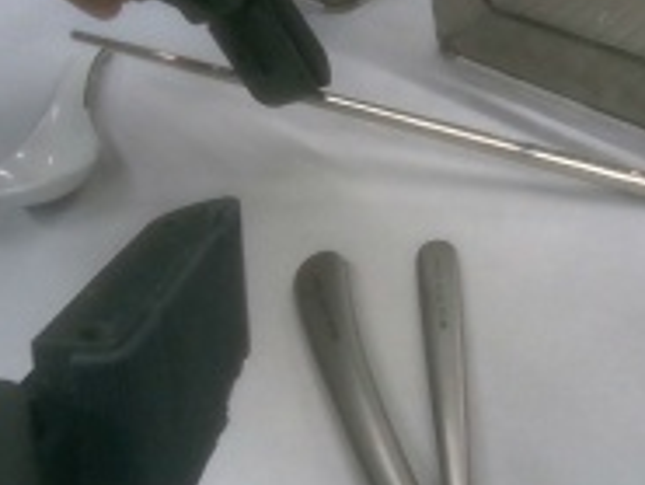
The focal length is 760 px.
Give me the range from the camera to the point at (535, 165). That's 26.3 cm.
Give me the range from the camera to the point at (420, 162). I'd estimate 28.2 cm.
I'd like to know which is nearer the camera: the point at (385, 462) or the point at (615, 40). Pretty sure it's the point at (385, 462).
